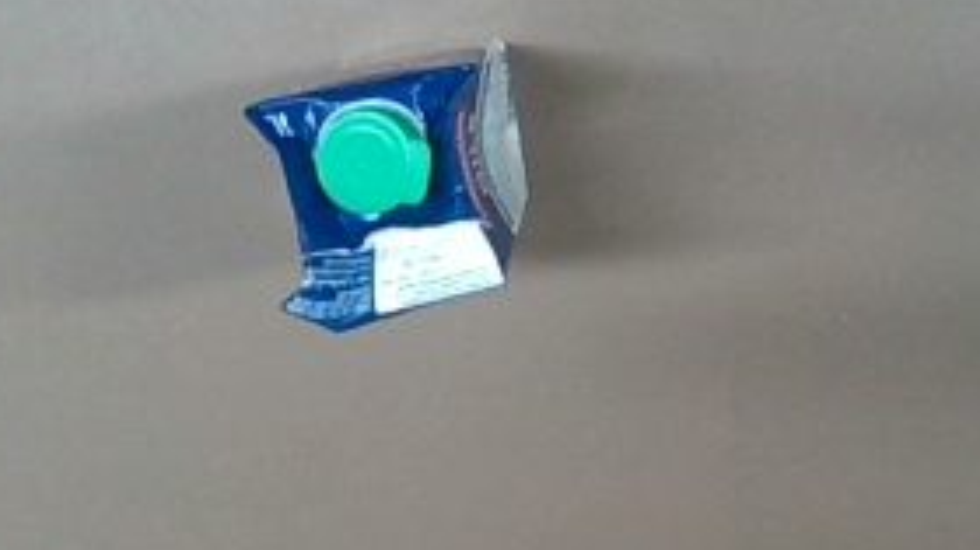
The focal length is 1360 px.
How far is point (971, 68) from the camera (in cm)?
58.4
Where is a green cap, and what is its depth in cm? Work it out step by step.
Location: (376, 162)
Endpoints: (354, 102), (389, 208)
Size in pixels = sqrt((389 - 354)**2 + (208 - 102)**2) = 112 px
True size ~ 3.2 cm
Distance from the camera = focal length * true size / size in pixels = 1360 * 3.2 / 112 = 38.9 cm
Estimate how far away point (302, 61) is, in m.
0.59
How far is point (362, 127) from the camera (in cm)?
39.2
